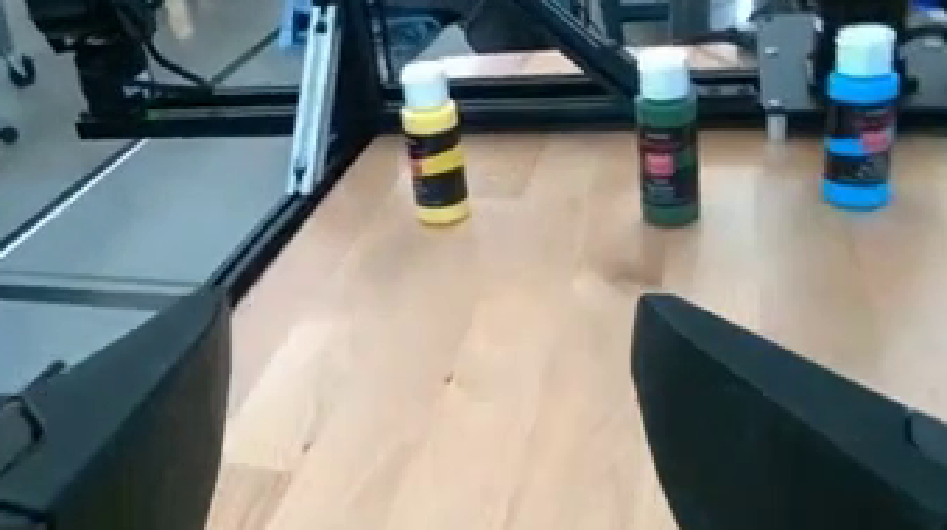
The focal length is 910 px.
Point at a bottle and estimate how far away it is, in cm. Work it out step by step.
Position in the image: (867, 82)
Edge pixels: (857, 210), (866, 26)
Size in pixels = √((866 - 857)² + (210 - 26)²) = 184 px
Actual size ≈ 10.3 cm
Depth = focal length × actual size / size in pixels = 910 × 10.3 / 184 = 50.9 cm
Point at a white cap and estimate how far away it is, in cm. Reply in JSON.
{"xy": [660, 59], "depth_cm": 50.1}
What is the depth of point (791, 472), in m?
0.075
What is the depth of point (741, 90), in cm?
62.7
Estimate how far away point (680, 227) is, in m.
0.524
